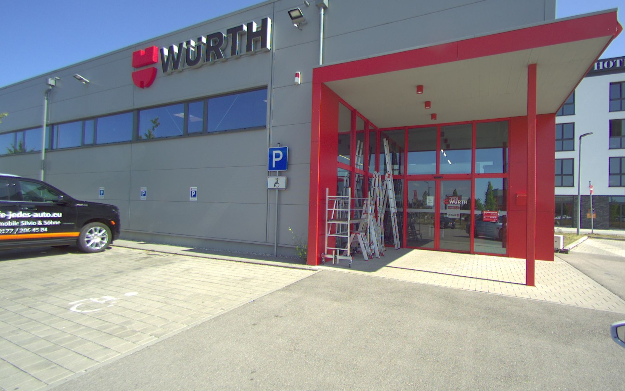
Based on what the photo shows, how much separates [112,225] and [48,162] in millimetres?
7767

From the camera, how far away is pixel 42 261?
7.16m

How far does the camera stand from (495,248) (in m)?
10.9

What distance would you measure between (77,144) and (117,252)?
6804 millimetres

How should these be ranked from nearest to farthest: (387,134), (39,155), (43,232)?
(43,232) < (387,134) < (39,155)

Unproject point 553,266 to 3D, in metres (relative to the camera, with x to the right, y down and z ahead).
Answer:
(5.72, 1.58, 7.68)

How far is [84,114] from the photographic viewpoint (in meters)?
12.8

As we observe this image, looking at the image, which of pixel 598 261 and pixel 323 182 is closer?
pixel 323 182

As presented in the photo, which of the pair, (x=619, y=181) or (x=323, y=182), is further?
(x=619, y=181)

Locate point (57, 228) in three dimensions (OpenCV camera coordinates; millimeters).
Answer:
(-6480, 745, 8058)

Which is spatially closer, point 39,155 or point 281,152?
point 281,152

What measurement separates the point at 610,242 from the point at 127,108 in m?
20.7

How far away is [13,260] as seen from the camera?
714 centimetres

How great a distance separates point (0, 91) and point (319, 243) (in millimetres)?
19494

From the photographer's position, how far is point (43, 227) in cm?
775

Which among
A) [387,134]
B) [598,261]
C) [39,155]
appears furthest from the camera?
[39,155]

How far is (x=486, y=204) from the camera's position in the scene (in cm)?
977

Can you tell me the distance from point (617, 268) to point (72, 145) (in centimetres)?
1831

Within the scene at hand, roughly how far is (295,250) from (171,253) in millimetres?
3500

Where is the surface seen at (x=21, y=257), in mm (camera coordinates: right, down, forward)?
(-6913, 1348, 7546)

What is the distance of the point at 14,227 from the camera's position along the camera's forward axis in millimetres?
7259

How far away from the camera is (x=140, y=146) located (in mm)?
11018

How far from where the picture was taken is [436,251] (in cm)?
962
